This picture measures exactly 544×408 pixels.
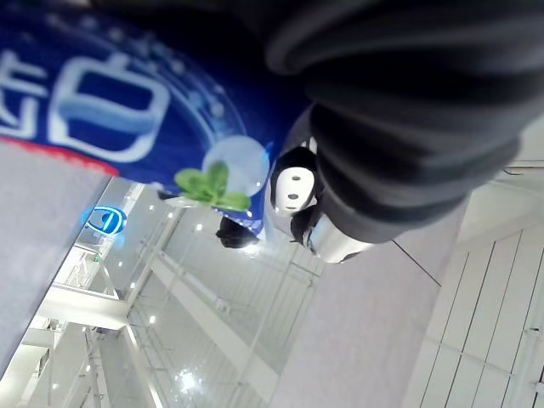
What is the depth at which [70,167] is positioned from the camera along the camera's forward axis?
14.36 inches

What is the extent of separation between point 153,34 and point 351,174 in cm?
5.6

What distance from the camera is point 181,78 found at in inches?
2.38

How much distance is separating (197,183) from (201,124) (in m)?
0.02

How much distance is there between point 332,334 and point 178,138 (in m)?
0.98

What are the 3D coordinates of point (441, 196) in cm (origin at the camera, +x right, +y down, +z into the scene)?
(4.4, -0.4, 7.0)

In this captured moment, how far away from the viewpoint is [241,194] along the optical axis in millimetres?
92

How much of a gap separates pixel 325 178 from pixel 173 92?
4.7cm

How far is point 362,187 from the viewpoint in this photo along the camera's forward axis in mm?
73

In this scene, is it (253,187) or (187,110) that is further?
(253,187)

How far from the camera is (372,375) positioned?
114.8cm

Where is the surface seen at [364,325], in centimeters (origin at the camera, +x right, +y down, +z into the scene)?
(33.9, 45.1, 103.4)

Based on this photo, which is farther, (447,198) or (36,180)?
(36,180)

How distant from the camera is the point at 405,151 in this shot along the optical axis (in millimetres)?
63

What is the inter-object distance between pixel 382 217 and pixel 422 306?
1.53 metres

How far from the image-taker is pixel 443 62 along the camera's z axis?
0.05 meters

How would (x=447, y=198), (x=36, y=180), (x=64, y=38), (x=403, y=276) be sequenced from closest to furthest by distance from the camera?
1. (x=64, y=38)
2. (x=447, y=198)
3. (x=36, y=180)
4. (x=403, y=276)

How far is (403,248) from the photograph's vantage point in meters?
1.11

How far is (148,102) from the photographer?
0.06 m

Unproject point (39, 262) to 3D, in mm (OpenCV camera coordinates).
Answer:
(-339, 69, 363)

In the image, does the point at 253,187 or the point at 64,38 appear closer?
the point at 64,38

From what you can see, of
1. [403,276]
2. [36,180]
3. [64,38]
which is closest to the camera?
[64,38]

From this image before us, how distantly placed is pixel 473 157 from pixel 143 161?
0.09m
